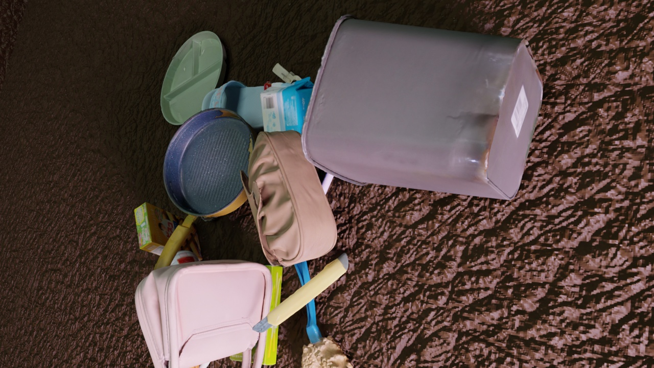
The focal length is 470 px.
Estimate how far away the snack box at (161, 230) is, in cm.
89.4
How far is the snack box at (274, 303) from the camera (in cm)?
78.1
